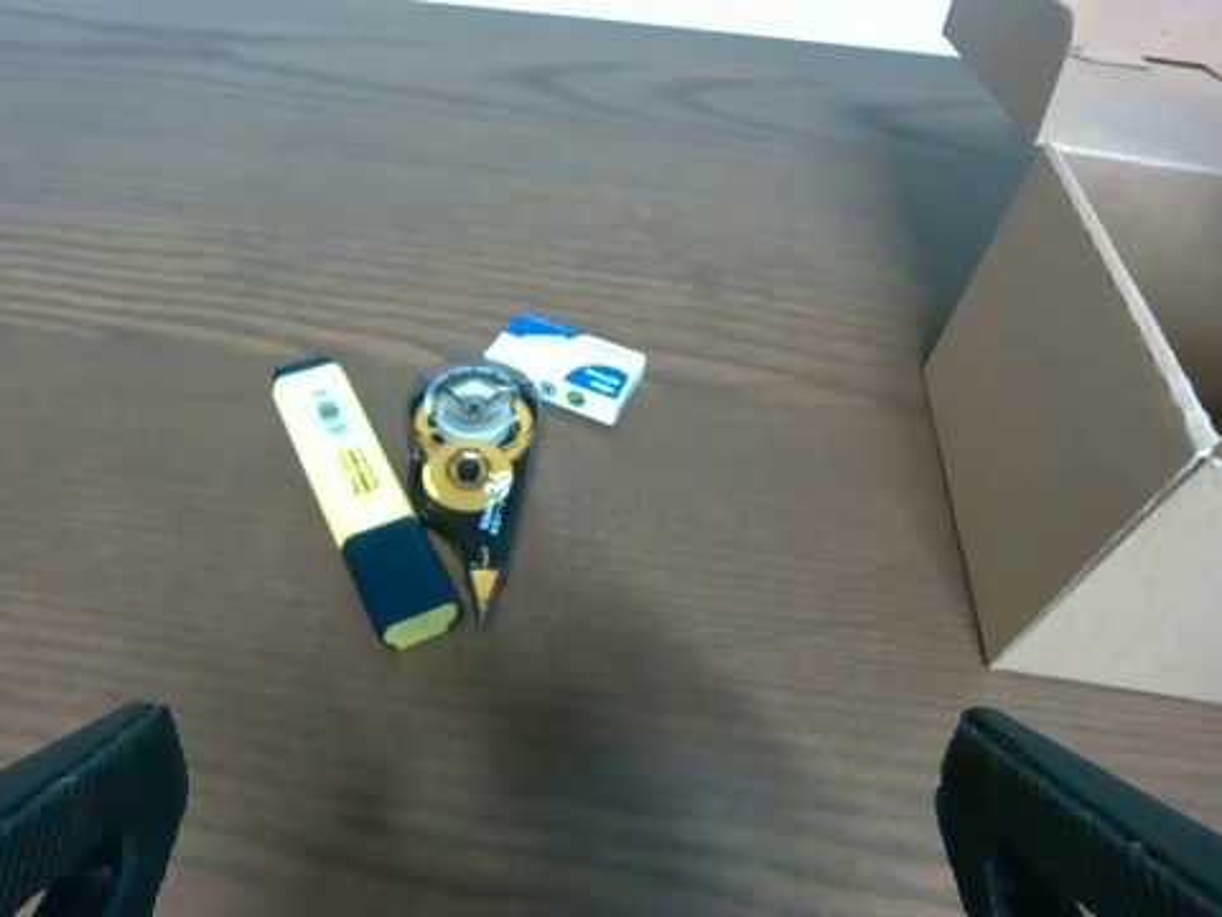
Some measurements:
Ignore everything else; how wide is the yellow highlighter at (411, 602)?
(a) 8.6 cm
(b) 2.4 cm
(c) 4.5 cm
(b) 2.4 cm
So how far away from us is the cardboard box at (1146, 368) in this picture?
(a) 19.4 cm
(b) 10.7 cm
(a) 19.4 cm
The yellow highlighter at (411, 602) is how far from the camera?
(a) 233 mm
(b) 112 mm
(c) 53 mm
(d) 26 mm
(a) 233 mm
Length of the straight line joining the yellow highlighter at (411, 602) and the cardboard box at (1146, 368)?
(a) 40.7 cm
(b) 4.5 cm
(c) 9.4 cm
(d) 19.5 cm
(d) 19.5 cm
